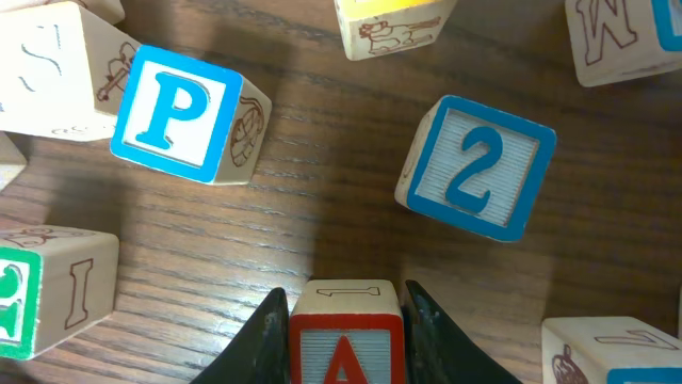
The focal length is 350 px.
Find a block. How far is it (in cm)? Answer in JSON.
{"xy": [482, 150], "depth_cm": 8.4}
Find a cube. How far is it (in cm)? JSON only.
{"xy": [195, 110], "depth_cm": 8.8}
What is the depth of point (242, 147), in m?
0.10
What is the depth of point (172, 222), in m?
0.12
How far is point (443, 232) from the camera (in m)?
0.11
